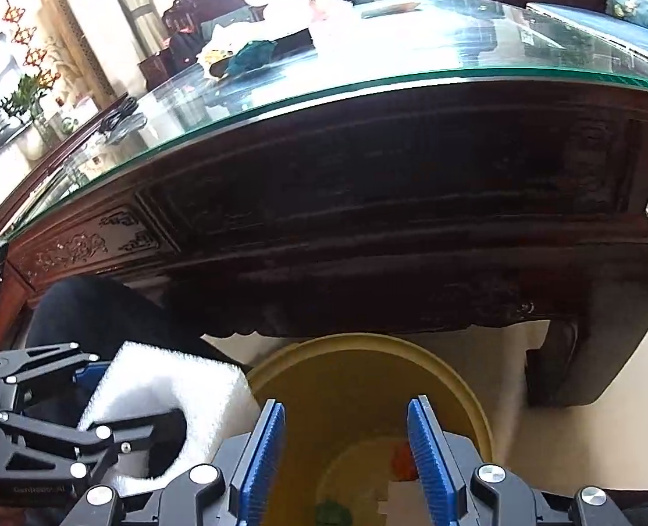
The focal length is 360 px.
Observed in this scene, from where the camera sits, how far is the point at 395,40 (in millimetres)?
300

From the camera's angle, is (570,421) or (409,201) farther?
(570,421)

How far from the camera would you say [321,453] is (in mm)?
484

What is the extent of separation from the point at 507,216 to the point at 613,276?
0.13 meters

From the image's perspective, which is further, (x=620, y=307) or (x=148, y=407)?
(x=620, y=307)

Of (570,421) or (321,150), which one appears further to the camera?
(570,421)

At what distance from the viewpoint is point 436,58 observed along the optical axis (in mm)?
220

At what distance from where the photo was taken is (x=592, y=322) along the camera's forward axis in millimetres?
291

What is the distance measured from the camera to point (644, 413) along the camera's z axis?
0.36 m

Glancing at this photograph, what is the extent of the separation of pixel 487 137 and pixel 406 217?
99 millimetres

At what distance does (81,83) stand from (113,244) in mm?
2738

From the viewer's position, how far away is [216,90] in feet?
1.21

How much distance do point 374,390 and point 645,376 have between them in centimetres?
49.3

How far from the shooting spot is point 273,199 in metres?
0.31

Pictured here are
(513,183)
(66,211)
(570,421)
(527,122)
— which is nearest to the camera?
(527,122)

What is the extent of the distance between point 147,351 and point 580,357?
0.43 metres

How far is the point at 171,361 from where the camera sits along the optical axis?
0.18 m

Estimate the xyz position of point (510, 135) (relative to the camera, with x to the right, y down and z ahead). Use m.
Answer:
(0.130, -0.096, 0.220)

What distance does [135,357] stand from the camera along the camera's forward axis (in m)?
0.18

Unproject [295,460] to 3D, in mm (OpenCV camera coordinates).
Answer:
(-43, 273, 443)

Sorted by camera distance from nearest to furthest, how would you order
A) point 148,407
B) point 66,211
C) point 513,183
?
point 148,407, point 513,183, point 66,211

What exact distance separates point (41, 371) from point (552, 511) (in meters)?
0.25

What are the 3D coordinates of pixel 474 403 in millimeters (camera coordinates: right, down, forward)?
(135, 123, 282)
